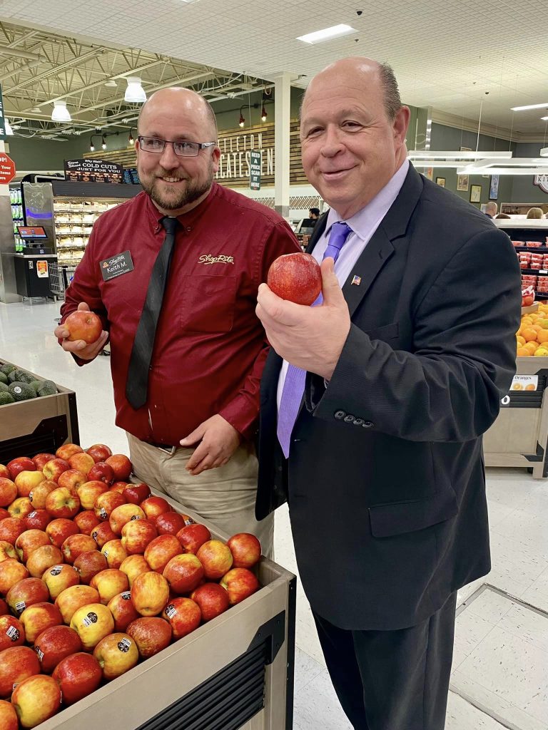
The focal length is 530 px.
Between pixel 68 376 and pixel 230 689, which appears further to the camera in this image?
pixel 68 376

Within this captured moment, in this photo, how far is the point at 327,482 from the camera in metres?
1.27

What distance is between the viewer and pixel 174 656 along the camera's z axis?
1.05m

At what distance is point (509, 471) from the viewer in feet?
13.0

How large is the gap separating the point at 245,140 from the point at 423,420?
15.7m

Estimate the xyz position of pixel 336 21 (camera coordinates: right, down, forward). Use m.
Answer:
(0.94, -5.19, 8.05)

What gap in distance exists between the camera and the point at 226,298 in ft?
6.03

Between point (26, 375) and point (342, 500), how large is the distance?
217 cm

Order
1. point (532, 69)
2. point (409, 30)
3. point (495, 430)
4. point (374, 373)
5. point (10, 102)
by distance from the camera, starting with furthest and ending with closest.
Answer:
1. point (10, 102)
2. point (532, 69)
3. point (409, 30)
4. point (495, 430)
5. point (374, 373)

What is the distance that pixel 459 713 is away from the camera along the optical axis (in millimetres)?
1964

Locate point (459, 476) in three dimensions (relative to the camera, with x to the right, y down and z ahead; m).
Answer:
(0.44, 0.27, 1.28)

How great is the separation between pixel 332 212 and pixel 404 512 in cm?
82

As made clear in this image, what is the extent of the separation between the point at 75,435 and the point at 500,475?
2949 millimetres

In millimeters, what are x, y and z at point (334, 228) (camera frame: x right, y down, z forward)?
(153, -347, 1356)

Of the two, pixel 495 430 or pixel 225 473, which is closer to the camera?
pixel 225 473

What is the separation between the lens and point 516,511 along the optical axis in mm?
3389

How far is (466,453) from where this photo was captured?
1.28m

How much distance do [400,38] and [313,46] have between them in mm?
1527

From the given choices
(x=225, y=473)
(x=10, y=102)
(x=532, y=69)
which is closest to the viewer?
(x=225, y=473)

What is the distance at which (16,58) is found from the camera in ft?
44.1

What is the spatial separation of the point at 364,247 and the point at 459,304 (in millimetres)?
288

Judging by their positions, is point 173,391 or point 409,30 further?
point 409,30

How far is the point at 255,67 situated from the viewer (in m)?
10.7
